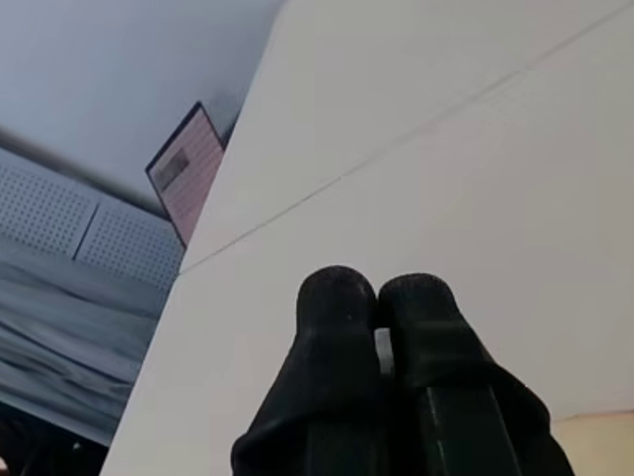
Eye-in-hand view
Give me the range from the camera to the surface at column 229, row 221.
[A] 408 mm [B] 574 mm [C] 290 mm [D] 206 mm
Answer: [B] 574 mm
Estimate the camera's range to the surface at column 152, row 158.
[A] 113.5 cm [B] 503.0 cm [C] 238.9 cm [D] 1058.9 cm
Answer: [A] 113.5 cm
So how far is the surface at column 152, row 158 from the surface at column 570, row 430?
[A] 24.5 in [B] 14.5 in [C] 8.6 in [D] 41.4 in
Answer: [D] 41.4 in
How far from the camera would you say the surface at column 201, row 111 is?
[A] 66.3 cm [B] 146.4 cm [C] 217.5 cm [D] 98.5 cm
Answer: [D] 98.5 cm
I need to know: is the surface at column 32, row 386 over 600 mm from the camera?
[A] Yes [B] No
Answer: [A] Yes
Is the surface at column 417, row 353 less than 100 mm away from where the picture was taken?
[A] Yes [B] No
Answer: [A] Yes
